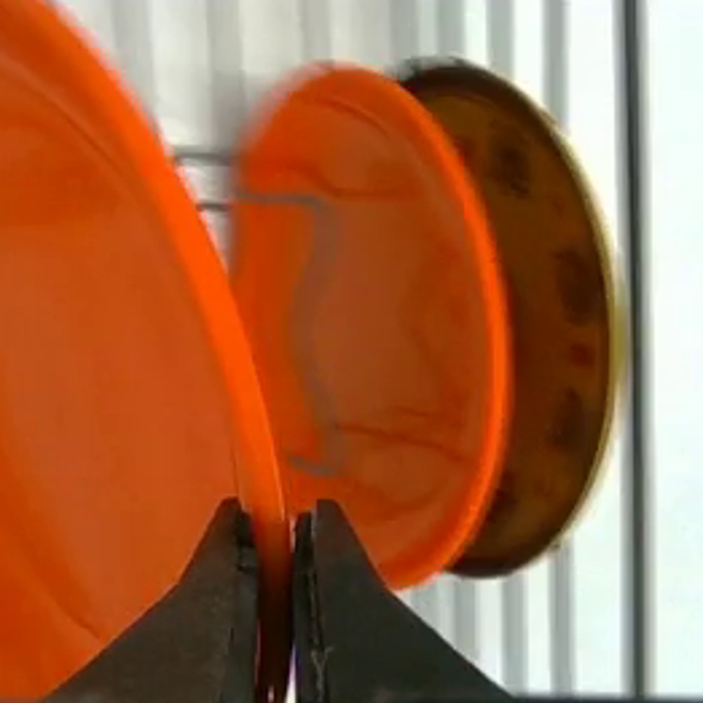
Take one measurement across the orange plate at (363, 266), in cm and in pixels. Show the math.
Real size: about 14.2 cm
Edges: (314, 74), (441, 567)
Apparent size = sqrt((441 - 314)^2 + (567 - 74)^2) = 509 px
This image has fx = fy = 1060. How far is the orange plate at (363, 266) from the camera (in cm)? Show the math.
Depth = focal length * real size / apparent size = 1060 * 14.2 / 509 = 29.6 cm
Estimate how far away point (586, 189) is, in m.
0.258
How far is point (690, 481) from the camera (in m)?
0.412
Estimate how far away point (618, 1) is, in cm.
37.6
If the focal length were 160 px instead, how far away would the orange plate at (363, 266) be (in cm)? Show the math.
Depth = focal length * real size / apparent size = 160 * 14.2 / 509 = 4.5 cm
